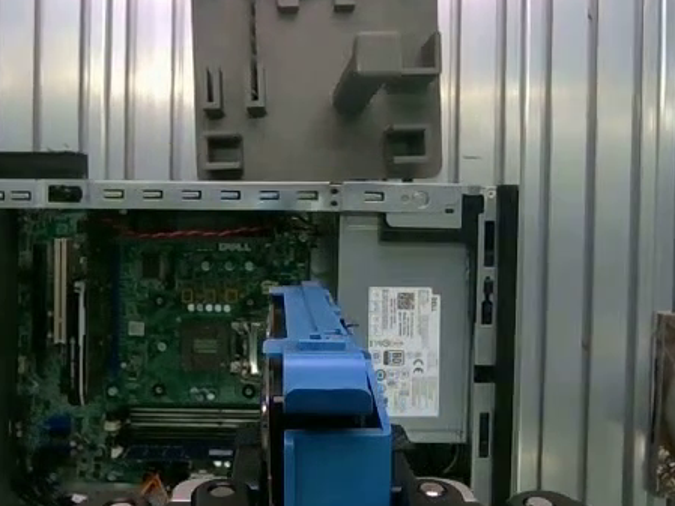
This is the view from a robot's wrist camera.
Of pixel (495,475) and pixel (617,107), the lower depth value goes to pixel (495,475).
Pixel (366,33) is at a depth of 0.36 metres.
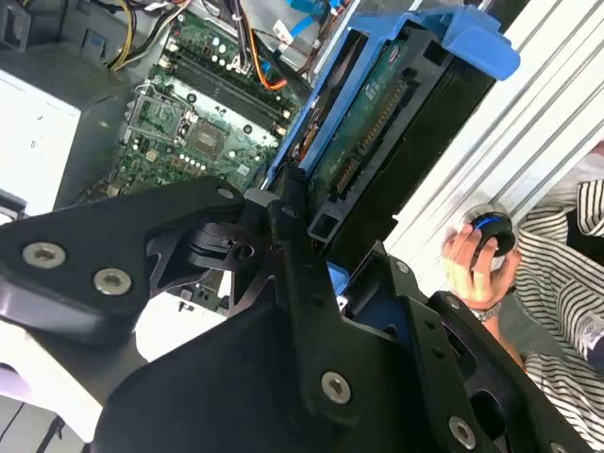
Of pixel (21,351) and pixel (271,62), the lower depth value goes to pixel (21,351).
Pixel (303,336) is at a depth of 0.07 metres.
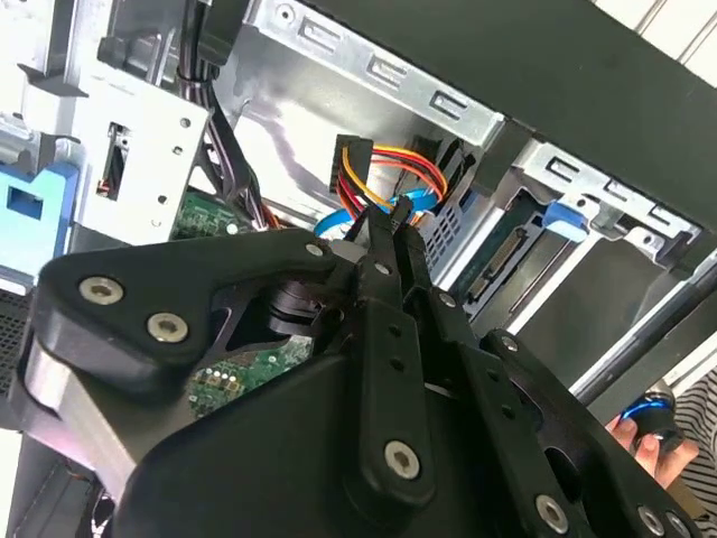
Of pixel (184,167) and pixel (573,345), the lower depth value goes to pixel (184,167).
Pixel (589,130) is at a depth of 0.14 metres.
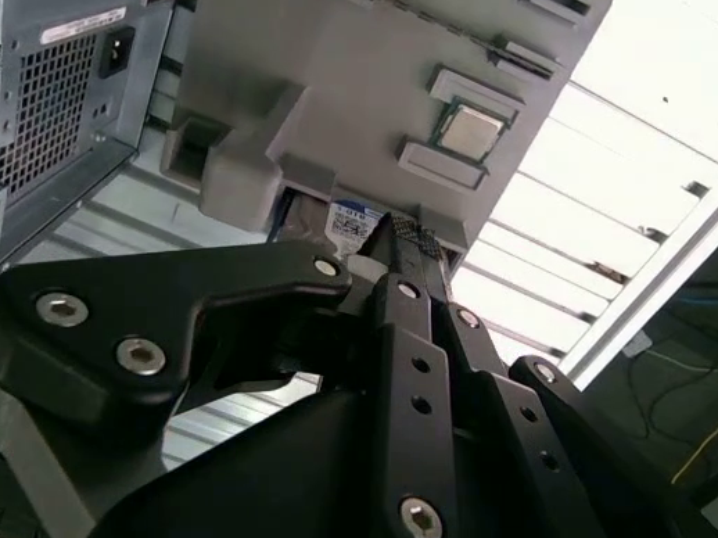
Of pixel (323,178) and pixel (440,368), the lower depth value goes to pixel (440,368).
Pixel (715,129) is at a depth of 0.35 metres.
